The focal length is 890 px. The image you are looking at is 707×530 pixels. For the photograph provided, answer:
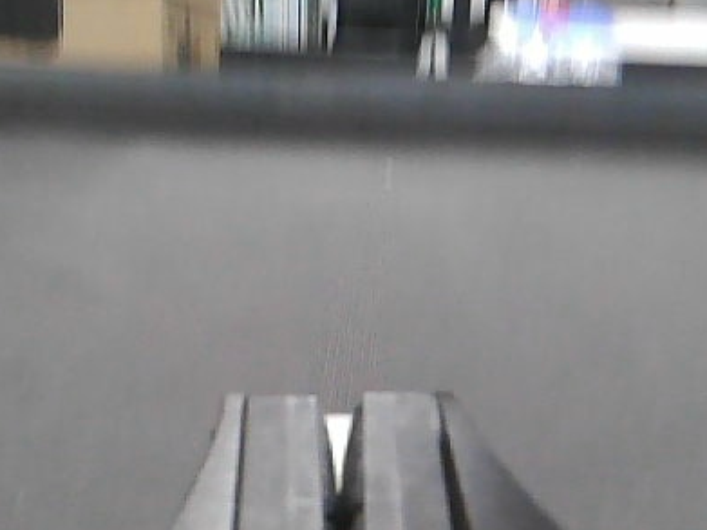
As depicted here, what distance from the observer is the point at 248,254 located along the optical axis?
637mm

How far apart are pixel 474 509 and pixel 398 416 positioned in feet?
0.060

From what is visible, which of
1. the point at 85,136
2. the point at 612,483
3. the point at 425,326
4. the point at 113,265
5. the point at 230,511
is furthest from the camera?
the point at 85,136

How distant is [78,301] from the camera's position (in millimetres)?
557

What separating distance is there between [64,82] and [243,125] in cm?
19.1

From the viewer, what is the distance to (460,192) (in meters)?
0.783

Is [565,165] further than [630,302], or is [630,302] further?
[565,165]

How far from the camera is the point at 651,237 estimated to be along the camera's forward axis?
68.9 cm

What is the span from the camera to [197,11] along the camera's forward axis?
1.038m

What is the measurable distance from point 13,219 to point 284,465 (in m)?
0.651

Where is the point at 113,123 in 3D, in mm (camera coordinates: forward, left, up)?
(942, 256, 150)

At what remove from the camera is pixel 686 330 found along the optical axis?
1.776 feet

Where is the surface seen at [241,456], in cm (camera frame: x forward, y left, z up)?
(10.1, 1.3, -2.1)

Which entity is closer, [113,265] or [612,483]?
[612,483]

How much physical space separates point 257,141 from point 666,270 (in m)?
0.458

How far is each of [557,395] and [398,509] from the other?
0.386 meters

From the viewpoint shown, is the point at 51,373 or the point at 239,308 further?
the point at 239,308

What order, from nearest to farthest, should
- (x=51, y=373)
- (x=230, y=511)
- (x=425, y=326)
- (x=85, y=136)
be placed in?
(x=230, y=511), (x=51, y=373), (x=425, y=326), (x=85, y=136)

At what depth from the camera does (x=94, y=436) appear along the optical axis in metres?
0.418

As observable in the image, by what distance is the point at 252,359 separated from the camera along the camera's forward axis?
49.3 cm

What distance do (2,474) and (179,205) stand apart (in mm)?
373

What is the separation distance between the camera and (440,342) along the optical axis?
20.33 inches

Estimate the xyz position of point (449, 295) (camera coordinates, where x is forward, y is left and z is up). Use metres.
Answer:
(0.579, -0.062, -0.020)
